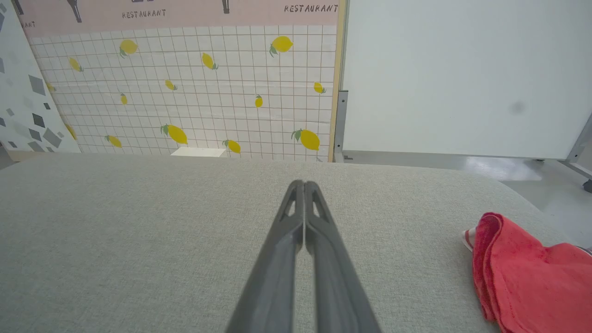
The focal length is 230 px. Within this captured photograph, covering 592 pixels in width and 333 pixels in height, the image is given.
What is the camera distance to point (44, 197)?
34.2 cm

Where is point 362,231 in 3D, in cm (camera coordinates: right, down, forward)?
(8.3, 8.1, 28.3)

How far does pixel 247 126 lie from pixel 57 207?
68.9cm

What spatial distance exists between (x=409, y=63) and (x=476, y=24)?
26.8cm

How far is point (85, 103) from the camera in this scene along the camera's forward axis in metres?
0.971

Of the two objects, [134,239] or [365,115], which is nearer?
[134,239]

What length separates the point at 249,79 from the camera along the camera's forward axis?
859 millimetres

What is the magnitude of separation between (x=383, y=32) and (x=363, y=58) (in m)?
0.114

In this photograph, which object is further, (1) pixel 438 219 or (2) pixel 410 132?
(2) pixel 410 132

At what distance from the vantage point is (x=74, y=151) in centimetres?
111.0

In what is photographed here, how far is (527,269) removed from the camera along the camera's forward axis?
21.0cm

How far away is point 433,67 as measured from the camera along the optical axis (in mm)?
929

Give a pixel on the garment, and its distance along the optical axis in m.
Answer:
(517,272), 0.208 m

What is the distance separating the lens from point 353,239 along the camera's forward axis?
0.886 ft

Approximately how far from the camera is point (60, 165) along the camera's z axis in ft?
1.471

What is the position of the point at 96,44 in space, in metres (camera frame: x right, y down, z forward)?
(-0.769, -0.469, 0.839)

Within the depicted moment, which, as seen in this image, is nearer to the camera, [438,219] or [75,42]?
[438,219]

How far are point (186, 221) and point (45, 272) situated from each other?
0.495ft
